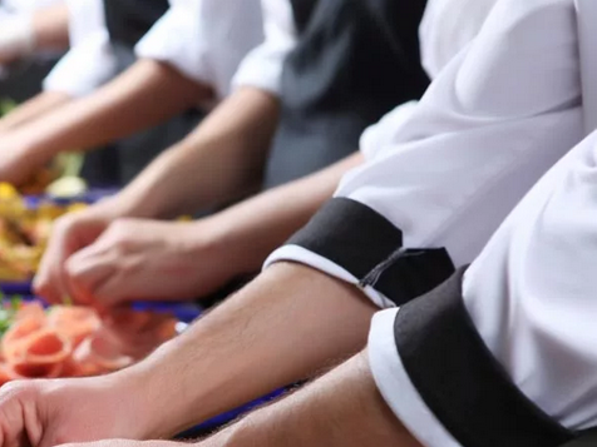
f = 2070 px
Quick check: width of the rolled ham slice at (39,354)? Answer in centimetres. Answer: 4.0 cm
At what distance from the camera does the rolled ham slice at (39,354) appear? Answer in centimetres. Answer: 183.6 cm
